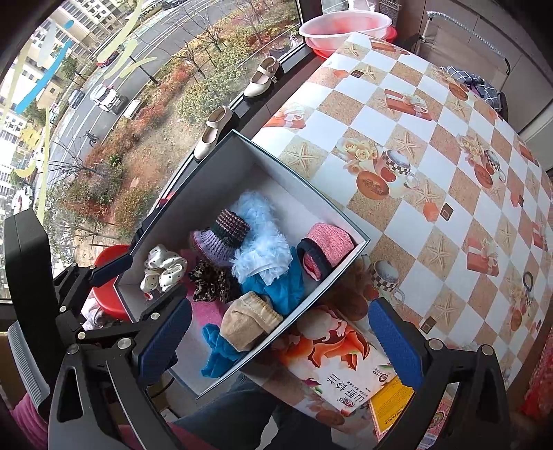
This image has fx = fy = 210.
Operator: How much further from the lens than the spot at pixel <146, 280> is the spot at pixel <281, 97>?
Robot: Roughly 61.0 cm
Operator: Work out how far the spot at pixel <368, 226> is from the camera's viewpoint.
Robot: Roughly 28.3 cm
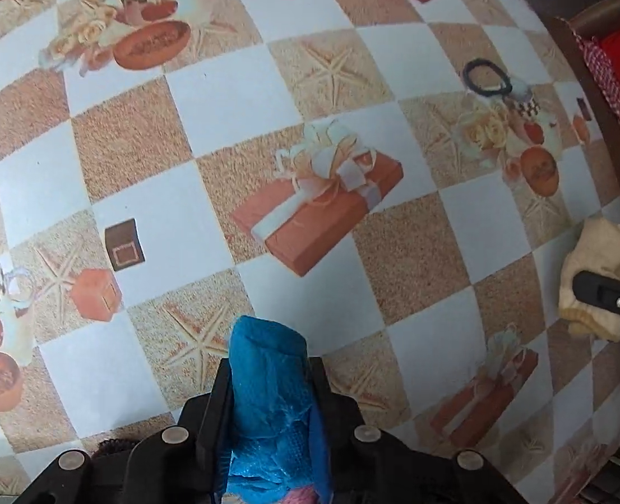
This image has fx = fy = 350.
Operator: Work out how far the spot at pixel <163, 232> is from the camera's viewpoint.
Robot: Roughly 17.2 cm
